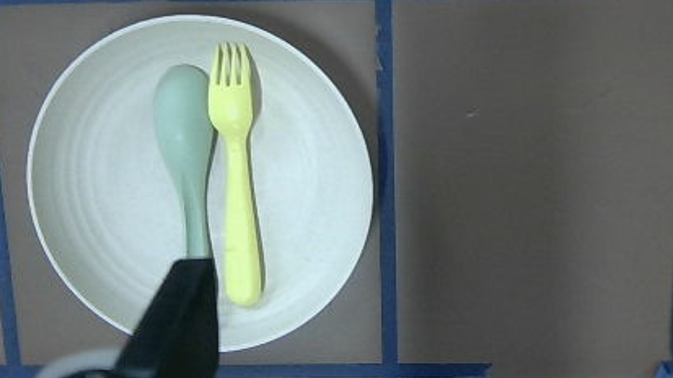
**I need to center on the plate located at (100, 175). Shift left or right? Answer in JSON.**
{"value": "left"}

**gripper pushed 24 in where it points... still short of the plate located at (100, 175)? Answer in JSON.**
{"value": false}

